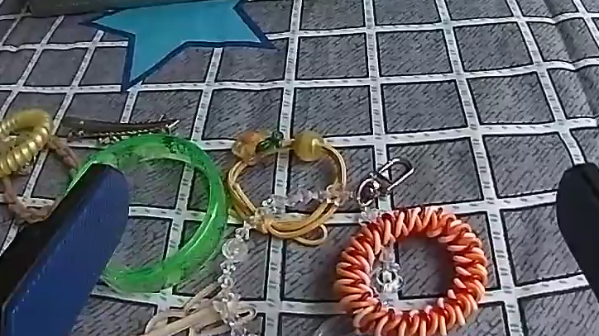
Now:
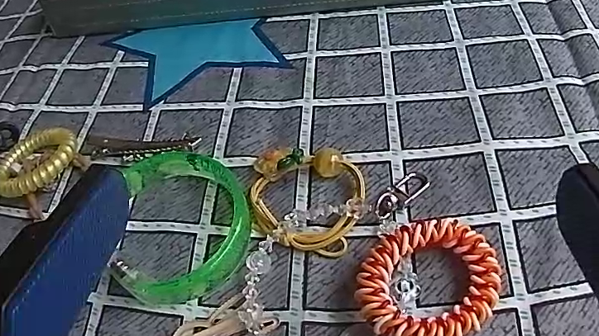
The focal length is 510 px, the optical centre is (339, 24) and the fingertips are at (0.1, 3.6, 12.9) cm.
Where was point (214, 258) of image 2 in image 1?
[189, 245]
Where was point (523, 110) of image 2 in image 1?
[511, 94]
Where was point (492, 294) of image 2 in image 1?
[478, 286]
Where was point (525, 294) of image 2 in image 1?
[512, 287]
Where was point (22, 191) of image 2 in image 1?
out of view
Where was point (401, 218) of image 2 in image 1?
[384, 205]
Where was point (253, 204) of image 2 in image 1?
[230, 189]
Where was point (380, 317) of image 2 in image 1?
[360, 309]
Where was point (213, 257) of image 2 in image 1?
[189, 243]
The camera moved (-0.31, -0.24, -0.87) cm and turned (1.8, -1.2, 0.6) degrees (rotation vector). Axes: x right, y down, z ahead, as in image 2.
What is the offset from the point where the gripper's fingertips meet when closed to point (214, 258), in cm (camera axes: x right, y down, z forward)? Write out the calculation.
Match in image 1: (189, 245)
Lens distortion: too large to triangulate
Depth ≈ 17.8 cm
Right of the camera ≈ -4.8 cm
Down from the camera ≈ 9.1 cm
From the fingertips = (right, down, depth) - fingertips = (-4.8, 9.1, 17.8) - (0.1, 3.6, 12.9) = (-4.9, 5.5, 4.9) cm
Would the fingertips close on that exact spot? no
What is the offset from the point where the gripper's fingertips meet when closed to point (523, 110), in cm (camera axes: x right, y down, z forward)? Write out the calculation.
Match in image 1: (511, 94)
Lens distortion: small
Without the rotation = (511, 94) rotated by (-1.8, 1.2, -0.6) degrees = (525, 109)
Parallax in x = 525 - 523 = 2 px, too small to triangulate
Depth ≈ 24.3 cm
Right of the camera ≈ 9.3 cm
Down from the camera ≈ 4.3 cm
From the fingertips = (right, down, depth) - fingertips = (9.3, 4.3, 24.3) - (0.1, 3.6, 12.9) = (9.2, 0.7, 11.4) cm
Would the fingertips close on that exact spot? no
